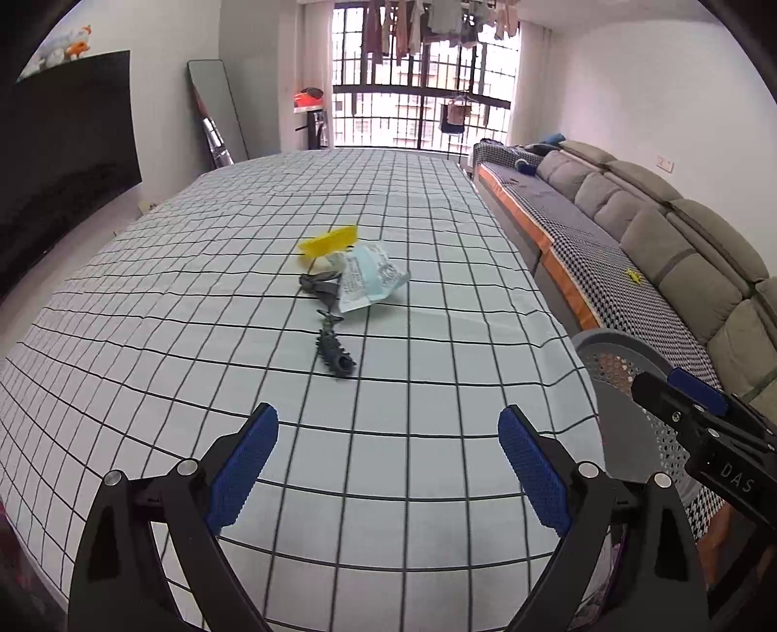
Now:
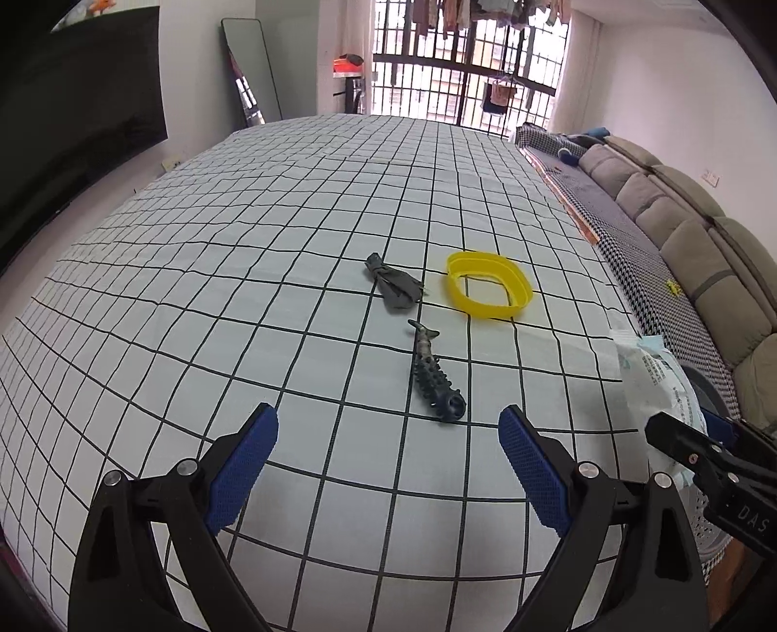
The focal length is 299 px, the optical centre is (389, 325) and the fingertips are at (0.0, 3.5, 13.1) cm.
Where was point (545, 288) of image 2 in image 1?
[450, 278]
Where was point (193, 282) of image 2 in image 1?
[168, 301]
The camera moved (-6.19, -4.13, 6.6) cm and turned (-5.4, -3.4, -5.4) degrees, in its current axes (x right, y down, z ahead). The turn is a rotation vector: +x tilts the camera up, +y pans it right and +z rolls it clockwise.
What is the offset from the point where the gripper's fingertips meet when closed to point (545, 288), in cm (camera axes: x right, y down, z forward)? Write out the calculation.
Same point in image 1: (450, 278)
Lens distortion: too large to triangulate
Depth: about 26.6 cm
Right of the camera: about 15.4 cm
Down from the camera: about -3.7 cm
From the fingertips = (right, down, depth) - fingertips = (15.4, -3.7, 26.6) - (0.0, 3.5, 13.1) = (15.4, -7.2, 13.5) cm
Is that point where the fingertips would close? no
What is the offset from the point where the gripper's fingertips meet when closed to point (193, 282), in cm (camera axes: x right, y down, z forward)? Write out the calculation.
Same point in image 1: (168, 301)
Lens distortion: too large to triangulate
Depth: about 23.7 cm
Right of the camera: about -18.7 cm
Down from the camera: about -4.1 cm
From the fingertips = (right, down, depth) - fingertips = (-18.7, -4.1, 23.7) - (0.0, 3.5, 13.1) = (-18.7, -7.6, 10.6) cm
Is that point where the fingertips would close? no
